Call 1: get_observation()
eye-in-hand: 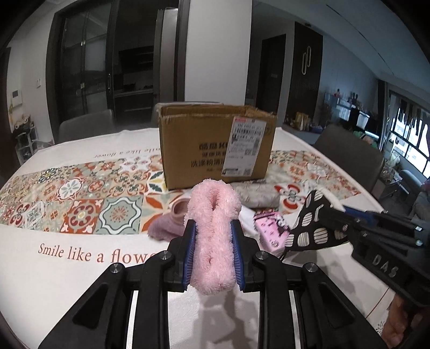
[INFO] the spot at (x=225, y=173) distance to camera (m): 0.344
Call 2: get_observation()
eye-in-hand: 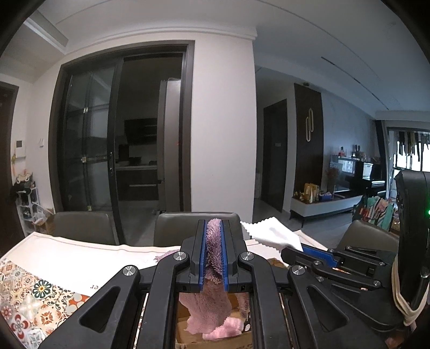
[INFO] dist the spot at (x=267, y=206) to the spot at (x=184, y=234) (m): 2.830
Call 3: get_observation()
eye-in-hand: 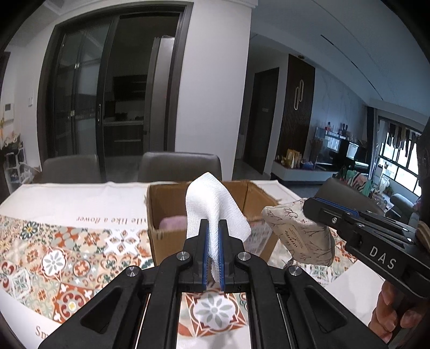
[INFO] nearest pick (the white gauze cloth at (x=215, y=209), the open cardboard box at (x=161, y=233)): white gauze cloth
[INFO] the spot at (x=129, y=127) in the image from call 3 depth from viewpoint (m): 2.812
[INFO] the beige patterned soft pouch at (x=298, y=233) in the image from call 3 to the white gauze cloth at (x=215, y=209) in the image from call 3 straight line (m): 0.084
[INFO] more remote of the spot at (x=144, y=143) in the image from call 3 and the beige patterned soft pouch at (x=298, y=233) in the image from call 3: spot at (x=144, y=143) in the image from call 3
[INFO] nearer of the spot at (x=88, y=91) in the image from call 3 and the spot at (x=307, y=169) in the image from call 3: spot at (x=88, y=91) in the image from call 3
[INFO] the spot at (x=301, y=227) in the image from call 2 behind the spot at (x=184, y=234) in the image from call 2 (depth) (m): 1.513
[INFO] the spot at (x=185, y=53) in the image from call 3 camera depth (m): 1.074
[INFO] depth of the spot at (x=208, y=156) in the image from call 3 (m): 0.740
